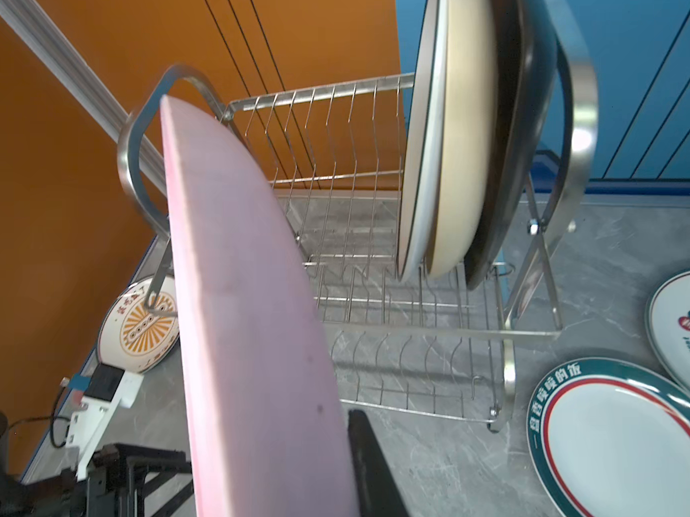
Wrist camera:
How much distance separates the camera from point column 28, row 28? [centimeters]
=> The camera is 52.2 centimeters from point column 28, row 28.
Tell me the distance between point column 374, row 372 and point column 267, row 377. [centimeters]
=> 49.0 centimeters or so.
Are the camera and point column 429, row 384 separated by more than 40 centimeters? Reply YES or NO.
=> YES
Assess if point column 16, row 119 is at a larger distance from the camera than point column 267, row 377. Reply YES or NO.
=> YES
how far between point column 16, row 119 and point column 28, row 28
[centimeters]
=> Around 14.8 centimeters.
How far is it from point column 686, row 223 over to point column 429, row 384? [centimeters]
=> Somewhere around 45.6 centimeters.
Point column 374, row 372 further away than point column 335, row 241? Reply YES or NO.
=> NO
Point column 686, row 223 — depth? [centimeters]
=> I'd estimate 54.7 centimeters.
